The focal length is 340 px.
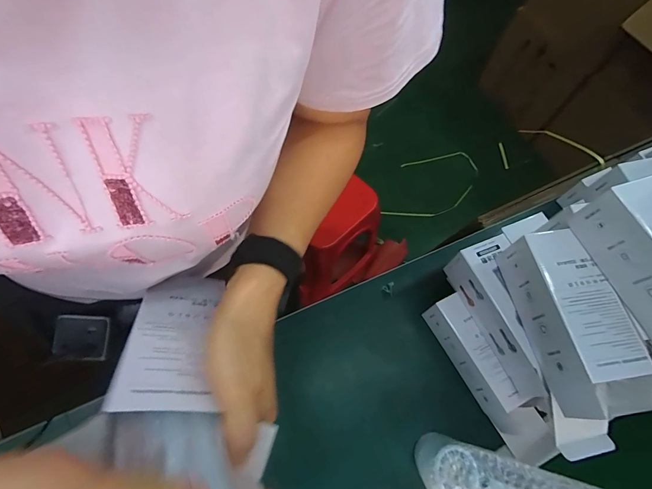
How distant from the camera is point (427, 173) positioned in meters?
1.759

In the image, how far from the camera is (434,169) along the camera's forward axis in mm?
1747

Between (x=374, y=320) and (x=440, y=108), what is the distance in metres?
1.542

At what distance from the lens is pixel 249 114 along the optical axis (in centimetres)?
17.0

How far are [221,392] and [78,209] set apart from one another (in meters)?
0.129

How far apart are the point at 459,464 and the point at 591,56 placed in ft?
4.917

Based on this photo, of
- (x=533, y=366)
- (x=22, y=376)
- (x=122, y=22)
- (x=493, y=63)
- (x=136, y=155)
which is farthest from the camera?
(x=493, y=63)

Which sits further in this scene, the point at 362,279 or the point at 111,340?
the point at 362,279

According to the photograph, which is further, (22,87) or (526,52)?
(526,52)

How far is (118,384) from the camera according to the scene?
0.687 feet

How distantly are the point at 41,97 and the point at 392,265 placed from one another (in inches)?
48.42

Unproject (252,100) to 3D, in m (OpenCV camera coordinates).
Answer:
(-0.037, -0.072, 0.166)

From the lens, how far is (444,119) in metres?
1.764

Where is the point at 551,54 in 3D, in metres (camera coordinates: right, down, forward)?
(0.934, -0.789, 1.429)

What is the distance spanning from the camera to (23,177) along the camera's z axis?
149mm

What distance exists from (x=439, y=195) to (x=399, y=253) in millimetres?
546

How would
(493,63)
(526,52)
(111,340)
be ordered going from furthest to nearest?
(493,63) > (526,52) > (111,340)

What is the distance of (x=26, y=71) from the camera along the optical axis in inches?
5.16

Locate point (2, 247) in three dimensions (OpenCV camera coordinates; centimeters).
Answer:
(-15.8, 0.2, 15.9)

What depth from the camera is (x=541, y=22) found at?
4.715 ft

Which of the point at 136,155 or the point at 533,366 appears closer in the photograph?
the point at 136,155

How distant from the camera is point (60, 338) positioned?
0.336m

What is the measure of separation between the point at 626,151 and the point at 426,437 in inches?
24.39
